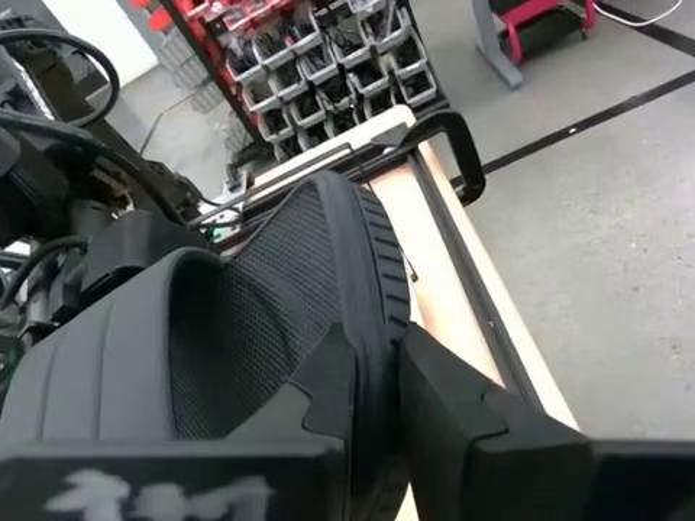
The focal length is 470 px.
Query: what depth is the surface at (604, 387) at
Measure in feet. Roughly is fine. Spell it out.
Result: four feet
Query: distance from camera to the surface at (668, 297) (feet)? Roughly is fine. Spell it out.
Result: four feet
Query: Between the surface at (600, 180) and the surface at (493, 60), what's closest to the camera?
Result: the surface at (600, 180)
